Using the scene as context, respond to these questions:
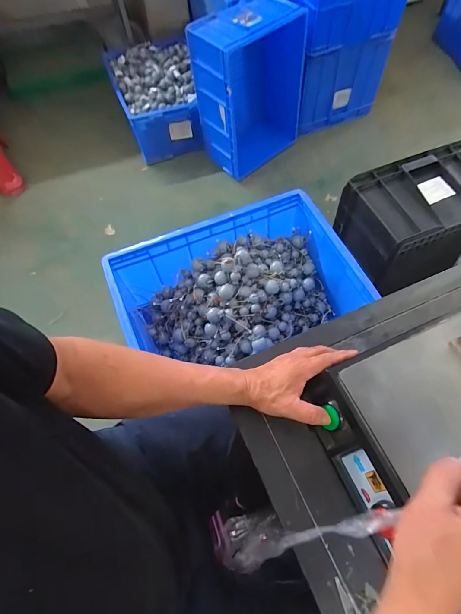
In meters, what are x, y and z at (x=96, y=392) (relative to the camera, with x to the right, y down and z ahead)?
(-0.152, 0.100, 0.398)

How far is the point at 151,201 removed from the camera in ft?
5.46

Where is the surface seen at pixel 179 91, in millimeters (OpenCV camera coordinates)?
(-213, -938, 1614)

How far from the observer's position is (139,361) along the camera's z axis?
429 mm

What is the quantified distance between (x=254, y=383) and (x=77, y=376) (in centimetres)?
21.1

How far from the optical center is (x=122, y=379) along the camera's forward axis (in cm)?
41.1

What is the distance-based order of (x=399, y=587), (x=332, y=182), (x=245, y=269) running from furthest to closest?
1. (x=332, y=182)
2. (x=245, y=269)
3. (x=399, y=587)

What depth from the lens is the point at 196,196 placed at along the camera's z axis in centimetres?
169.5

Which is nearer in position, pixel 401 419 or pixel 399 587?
pixel 399 587

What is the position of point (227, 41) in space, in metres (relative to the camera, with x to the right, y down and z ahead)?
(-0.003, -0.917, 1.279)

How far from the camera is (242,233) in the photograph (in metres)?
0.92

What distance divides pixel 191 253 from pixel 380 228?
498 millimetres

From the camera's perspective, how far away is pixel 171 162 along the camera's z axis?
181.0 cm

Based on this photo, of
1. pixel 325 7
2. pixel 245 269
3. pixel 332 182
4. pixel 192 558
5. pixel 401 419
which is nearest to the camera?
pixel 401 419

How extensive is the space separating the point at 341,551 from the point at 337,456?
11.5cm

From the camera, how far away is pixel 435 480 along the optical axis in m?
0.26

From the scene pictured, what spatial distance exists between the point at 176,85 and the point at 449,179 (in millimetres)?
1237

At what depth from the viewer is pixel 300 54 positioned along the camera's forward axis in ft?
4.70

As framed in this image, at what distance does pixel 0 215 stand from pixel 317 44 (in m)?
1.51

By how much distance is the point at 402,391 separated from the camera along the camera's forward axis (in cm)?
39.4

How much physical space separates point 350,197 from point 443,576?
0.88 m

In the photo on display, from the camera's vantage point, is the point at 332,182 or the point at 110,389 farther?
the point at 332,182

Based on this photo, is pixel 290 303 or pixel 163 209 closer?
pixel 290 303
